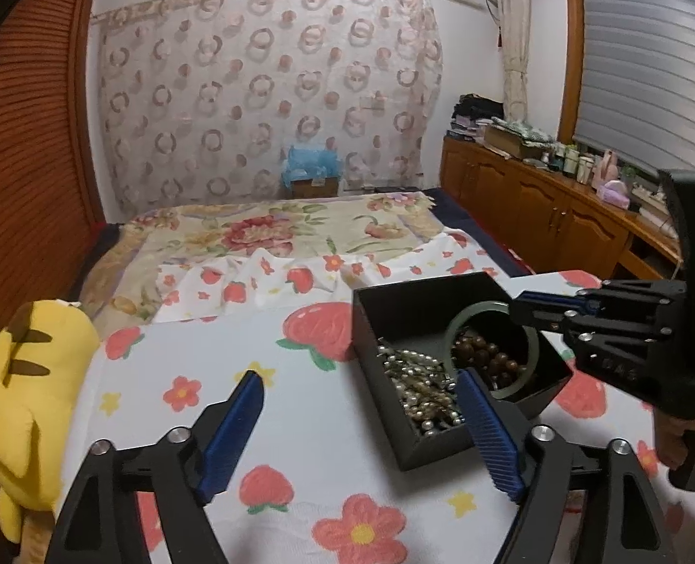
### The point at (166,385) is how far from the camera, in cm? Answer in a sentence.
The distance between the lens and the point at (166,385) is 21.3 centimetres.

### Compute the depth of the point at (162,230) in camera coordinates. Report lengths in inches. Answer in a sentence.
Along the camera's viewing axis, the point at (162,230) is 39.3 inches out.

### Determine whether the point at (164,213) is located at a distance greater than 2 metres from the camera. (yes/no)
no

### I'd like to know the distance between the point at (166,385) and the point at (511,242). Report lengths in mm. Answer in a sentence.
The estimated distance from the point at (511,242) to the point at (166,385) is 1774 millimetres.

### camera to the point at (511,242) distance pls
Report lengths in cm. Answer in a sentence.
From where the picture was taken, the point at (511,242) is about 155.9 centimetres away.

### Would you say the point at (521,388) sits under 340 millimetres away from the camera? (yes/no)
yes

